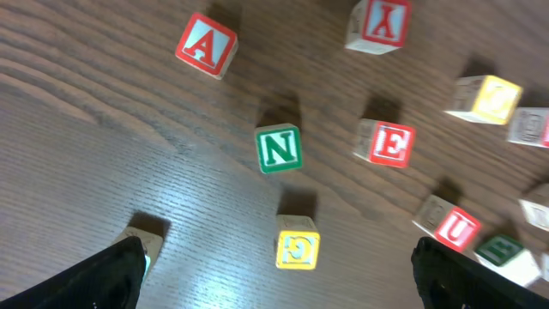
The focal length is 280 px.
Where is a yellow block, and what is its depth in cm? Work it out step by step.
Pixel: (498, 95)
Opposite edges: (486, 122), (505, 81)
Size in the image = sqrt((505 - 486)^2 + (122 - 81)^2) = 45 px
True size: about 3.2 cm
Depth = focal length * true size / size in the image = 280 * 3.2 / 45 = 19.9 cm
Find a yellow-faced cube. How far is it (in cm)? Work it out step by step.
Pixel: (298, 245)
Opposite edges: (297, 269), (298, 216)
Size in the image = sqrt((298 - 297)^2 + (269 - 216)^2) = 53 px
True size: about 4.0 cm
Depth = focal length * true size / size in the image = 280 * 4.0 / 53 = 21.1 cm
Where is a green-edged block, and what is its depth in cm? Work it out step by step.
Pixel: (277, 137)
Opposite edges: (275, 126), (282, 171)
Size in the image = sqrt((282 - 275)^2 + (171 - 126)^2) = 46 px
True size: about 3.1 cm
Depth = focal length * true size / size in the image = 280 * 3.1 / 46 = 18.9 cm
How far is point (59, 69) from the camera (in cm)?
19.4
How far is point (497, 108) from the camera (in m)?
0.201
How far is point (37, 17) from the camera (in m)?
0.187
